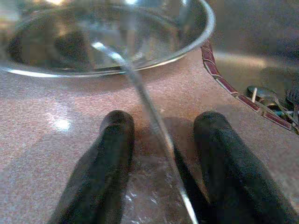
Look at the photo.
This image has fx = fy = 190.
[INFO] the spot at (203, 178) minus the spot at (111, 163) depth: 2.4 cm.
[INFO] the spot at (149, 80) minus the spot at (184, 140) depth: 2.6 cm.
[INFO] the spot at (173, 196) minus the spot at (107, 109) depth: -3.2 cm.
